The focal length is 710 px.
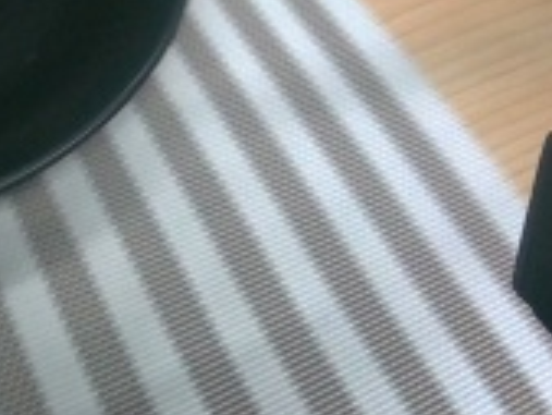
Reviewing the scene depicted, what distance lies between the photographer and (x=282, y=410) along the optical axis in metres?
0.179

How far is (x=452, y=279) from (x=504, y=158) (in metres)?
0.049

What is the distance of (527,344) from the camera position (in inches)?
8.10

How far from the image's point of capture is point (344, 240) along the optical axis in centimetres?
20.5

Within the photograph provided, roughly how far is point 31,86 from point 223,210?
64 mm

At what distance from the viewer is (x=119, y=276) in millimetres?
182

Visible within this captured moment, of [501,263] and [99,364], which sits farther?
[501,263]

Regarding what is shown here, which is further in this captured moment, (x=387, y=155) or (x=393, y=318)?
(x=387, y=155)

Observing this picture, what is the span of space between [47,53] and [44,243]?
0.055 metres

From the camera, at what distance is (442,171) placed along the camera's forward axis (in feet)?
0.741

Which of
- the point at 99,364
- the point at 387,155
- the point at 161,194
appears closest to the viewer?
the point at 99,364

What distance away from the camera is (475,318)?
0.205 metres

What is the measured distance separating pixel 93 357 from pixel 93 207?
4.1 cm

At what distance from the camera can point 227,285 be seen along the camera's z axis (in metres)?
0.190

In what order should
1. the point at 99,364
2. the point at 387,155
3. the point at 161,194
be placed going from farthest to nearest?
1. the point at 387,155
2. the point at 161,194
3. the point at 99,364

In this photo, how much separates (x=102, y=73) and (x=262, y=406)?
9.3 cm

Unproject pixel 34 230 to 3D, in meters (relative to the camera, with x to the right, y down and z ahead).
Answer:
(-0.064, 0.006, 0.181)

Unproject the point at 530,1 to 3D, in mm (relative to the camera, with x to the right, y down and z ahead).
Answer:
(91, -76, 275)

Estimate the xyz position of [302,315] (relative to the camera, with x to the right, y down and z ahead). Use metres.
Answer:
(0.006, 0.028, 0.192)

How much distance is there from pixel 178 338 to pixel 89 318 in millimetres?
23

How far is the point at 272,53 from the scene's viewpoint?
0.230 meters

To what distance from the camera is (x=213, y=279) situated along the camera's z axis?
0.622 ft

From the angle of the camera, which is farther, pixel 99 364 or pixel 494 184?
pixel 494 184
